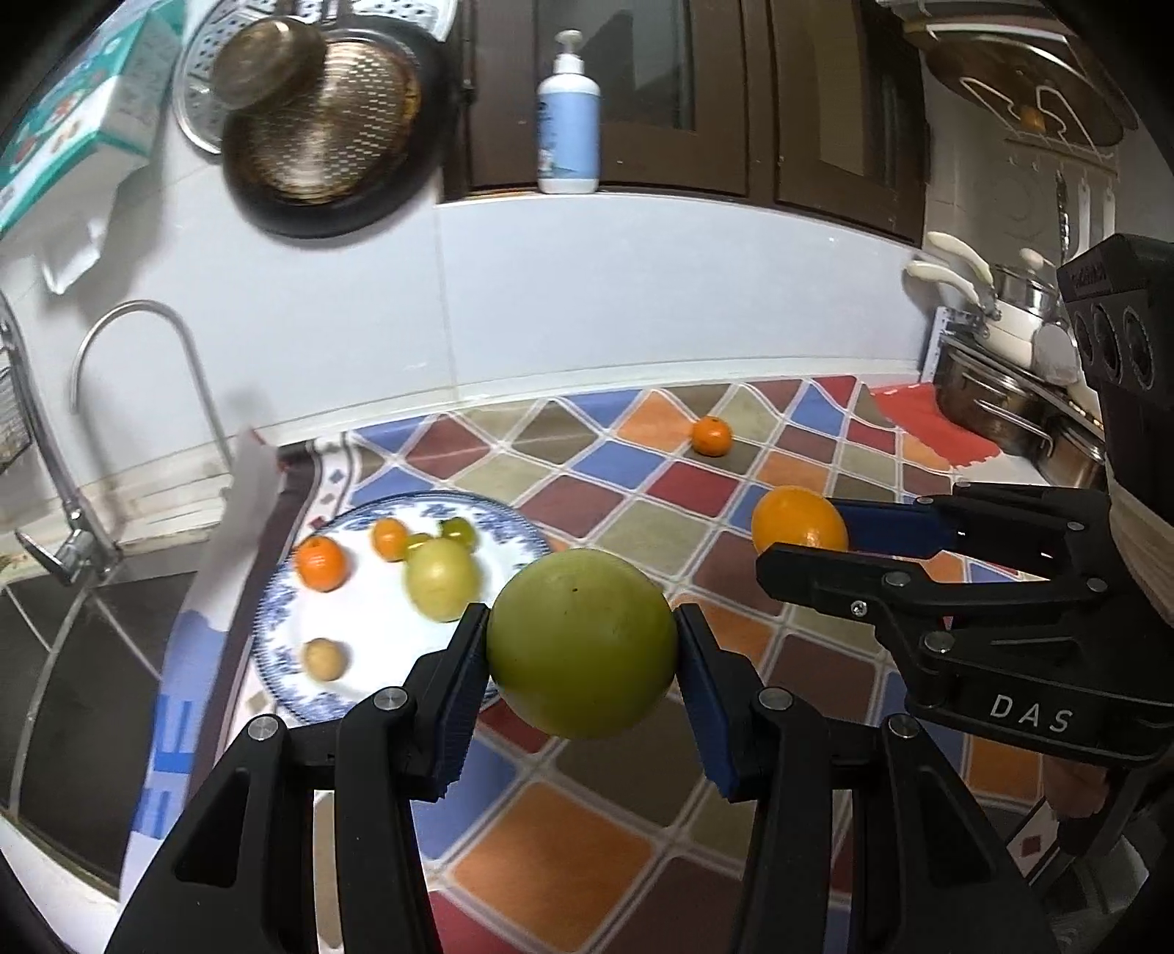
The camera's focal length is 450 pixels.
> Because of the pan @ column 323, row 164, which side of the frame is the risky lane, left or right?
Left.
> Would a small pan to the right move the blue-patterned white plate @ column 368, row 614 closer to the edge of the picture?
Yes.
